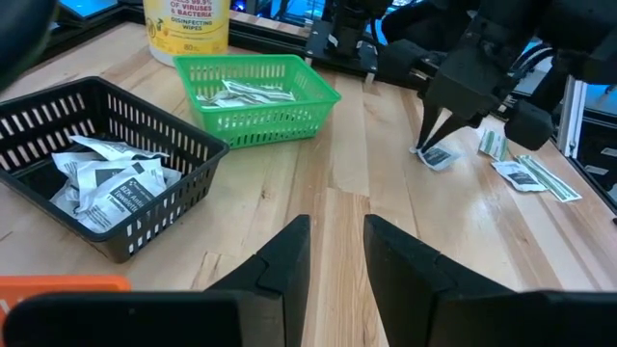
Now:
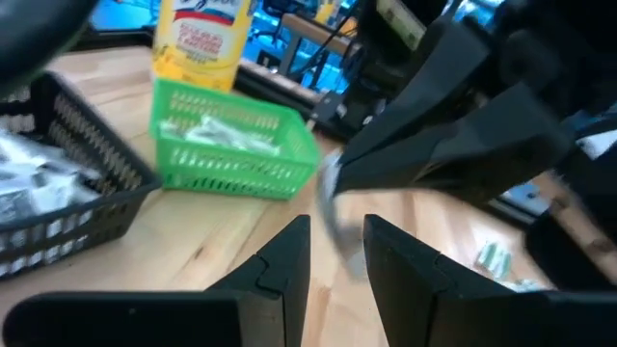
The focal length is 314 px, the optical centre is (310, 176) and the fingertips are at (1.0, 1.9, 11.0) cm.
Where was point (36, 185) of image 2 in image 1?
[137, 172]
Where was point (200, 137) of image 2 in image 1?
[230, 101]
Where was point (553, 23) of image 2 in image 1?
out of view
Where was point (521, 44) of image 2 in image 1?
out of view
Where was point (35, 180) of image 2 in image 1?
[135, 168]
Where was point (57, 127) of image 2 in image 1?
[115, 124]
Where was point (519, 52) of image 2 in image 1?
out of view
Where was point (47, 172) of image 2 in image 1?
[139, 160]
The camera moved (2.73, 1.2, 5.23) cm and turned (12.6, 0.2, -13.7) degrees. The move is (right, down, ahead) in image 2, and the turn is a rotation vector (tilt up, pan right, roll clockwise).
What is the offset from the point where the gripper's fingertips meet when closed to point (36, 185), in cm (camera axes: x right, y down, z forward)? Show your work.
Match in image 1: (137, 172)
Lens distortion: small
With the camera's turn undone = (137, 172) rotated by (-12.6, -0.2, 13.7) degrees = (132, 199)
Shift in x = 132 − 36 = 96 px
Pixels from centre = 132 − 310 = -178 px
Depth = (focal length × move right − pixels from centre × move ahead) ÷ shift = (314 × 2.73 − (-178) × 5.23) ÷ 96 = (857.22 − (-930.94)) ÷ 96 = 1788.16 ÷ 96 = 18.6 cm
Right of the camera ≈ -16.5 cm
Down from the camera ≈ 0.5 cm
Offset = (right, down, depth) − fingertips = (-16.5, 0.5, 18.6) − (1.0, 1.9, 11.0) = (-17.5, -1.4, 7.6) cm
Would the fingertips close on that exact spot? no
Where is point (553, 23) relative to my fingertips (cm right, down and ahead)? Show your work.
Match in image 1: out of view, so can't triangulate
Depth ≈ 11.4 cm
Right of the camera ≈ 9.0 cm
Down from the camera ≈ -5.6 cm
Offset = (right, down, depth) − fingertips = (9.0, -5.6, 11.4) − (1.0, 1.9, 11.0) = (8.0, -7.5, 0.4) cm
Would the fingertips close on that exact spot? no
